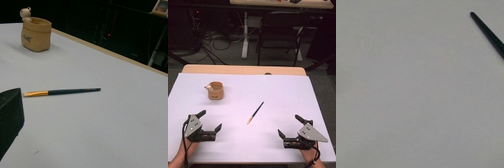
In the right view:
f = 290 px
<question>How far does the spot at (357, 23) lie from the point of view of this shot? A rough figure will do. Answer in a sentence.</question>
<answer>From where the picture was taken, the spot at (357, 23) is about 35 cm away.</answer>
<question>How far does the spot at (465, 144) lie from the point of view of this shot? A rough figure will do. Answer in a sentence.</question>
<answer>From where the picture was taken, the spot at (465, 144) is about 20 cm away.</answer>
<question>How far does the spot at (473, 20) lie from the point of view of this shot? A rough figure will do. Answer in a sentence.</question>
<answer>From where the picture was taken, the spot at (473, 20) is about 34 cm away.</answer>
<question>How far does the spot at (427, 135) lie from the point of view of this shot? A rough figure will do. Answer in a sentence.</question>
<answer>From where the picture was taken, the spot at (427, 135) is about 20 cm away.</answer>
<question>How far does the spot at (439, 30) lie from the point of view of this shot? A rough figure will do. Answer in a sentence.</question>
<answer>From where the picture was taken, the spot at (439, 30) is about 33 cm away.</answer>
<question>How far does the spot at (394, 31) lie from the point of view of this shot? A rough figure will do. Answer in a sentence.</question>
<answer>From where the picture was taken, the spot at (394, 31) is about 33 cm away.</answer>
